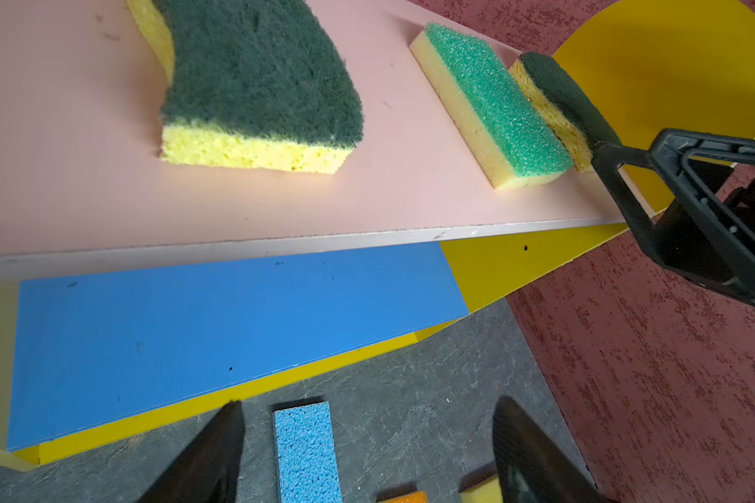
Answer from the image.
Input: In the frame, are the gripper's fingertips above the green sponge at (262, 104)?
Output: No.
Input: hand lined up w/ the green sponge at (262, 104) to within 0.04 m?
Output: no
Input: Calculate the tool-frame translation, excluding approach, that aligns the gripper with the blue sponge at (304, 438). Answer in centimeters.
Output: Go 7.8 cm left and 35.1 cm down.
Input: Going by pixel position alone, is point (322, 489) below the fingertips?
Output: Yes.
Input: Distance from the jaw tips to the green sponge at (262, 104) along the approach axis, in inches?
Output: Close to 2.2 in.
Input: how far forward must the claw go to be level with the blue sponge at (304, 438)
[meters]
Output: The blue sponge at (304, 438) is 0.225 m ahead.
